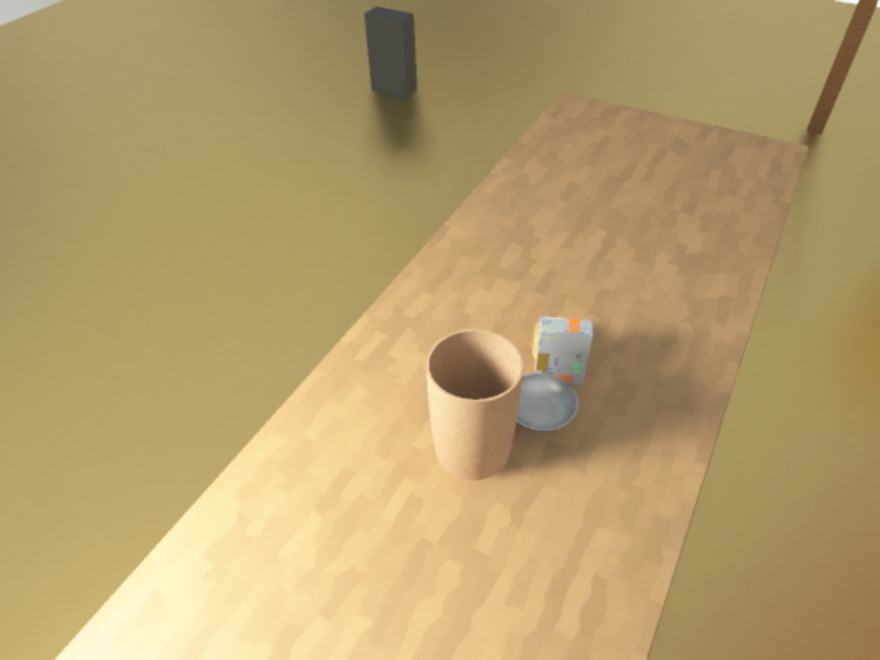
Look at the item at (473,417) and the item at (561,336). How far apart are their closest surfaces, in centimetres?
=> about 11.1 centimetres
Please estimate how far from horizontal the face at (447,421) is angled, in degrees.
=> about 89°
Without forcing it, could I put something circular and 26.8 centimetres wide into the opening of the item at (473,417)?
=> nope
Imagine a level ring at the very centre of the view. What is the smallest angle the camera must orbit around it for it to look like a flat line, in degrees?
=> about 45°
